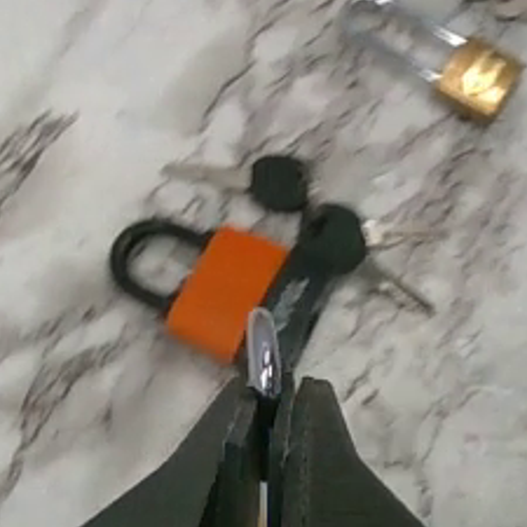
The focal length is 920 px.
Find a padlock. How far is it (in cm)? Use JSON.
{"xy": [478, 76], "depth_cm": 34.8}
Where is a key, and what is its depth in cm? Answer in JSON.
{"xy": [275, 179], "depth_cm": 32.6}
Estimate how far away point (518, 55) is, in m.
0.37
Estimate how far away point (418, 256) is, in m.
0.33
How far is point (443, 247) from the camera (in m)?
0.33
